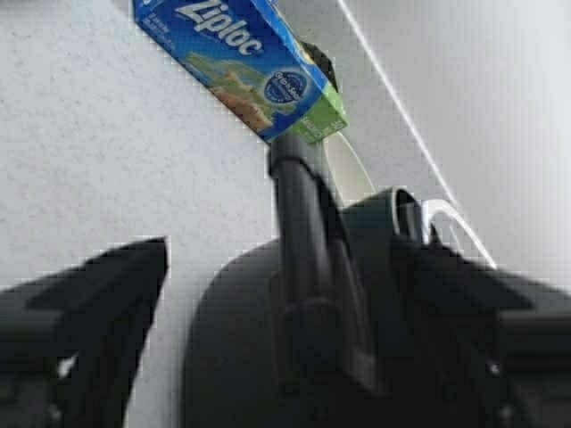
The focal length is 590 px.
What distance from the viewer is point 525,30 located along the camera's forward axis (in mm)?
487

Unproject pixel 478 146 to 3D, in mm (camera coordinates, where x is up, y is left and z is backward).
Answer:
(81, -191, -590)

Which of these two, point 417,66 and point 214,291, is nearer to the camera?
point 214,291

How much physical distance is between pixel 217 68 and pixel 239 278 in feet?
0.507

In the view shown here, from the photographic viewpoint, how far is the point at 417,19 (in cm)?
45.9

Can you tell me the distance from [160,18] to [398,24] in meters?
0.220

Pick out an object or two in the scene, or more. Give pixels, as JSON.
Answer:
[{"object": "loop handle", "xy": [308, 259]}, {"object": "Ziploc box", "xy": [239, 65]}]

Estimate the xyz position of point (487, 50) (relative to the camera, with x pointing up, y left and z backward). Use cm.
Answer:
(14.9, -16.8, -49.6)

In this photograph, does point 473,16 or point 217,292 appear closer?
point 217,292

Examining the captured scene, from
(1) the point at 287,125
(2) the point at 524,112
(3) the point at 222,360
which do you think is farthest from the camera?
(2) the point at 524,112

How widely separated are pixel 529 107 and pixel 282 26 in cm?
30.7

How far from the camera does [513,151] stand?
1.984 feet

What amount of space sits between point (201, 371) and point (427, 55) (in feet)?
1.207

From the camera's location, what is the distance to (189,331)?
0.223 m

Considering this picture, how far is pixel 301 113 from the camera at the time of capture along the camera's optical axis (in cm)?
39.2

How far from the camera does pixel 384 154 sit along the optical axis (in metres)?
0.557

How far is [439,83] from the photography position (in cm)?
51.4

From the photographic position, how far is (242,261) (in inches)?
10.05
